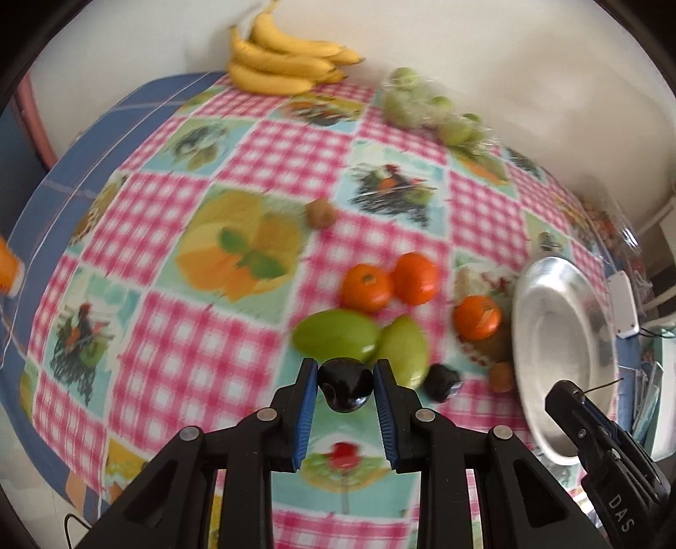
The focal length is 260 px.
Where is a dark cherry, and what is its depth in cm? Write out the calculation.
Position in the image: (343, 380)
Edges: (324, 394), (370, 370)
Size in pixels = √((370 - 324)² + (394 - 370)²) = 52 px
True size ≈ 2.4 cm
Depth = focal length × true size / size in pixels = 260 × 2.4 / 52 = 12.0 cm
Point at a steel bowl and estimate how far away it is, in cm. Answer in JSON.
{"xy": [562, 338], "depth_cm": 21.9}
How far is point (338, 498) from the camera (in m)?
0.138
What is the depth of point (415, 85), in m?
0.288
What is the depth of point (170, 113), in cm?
26.1
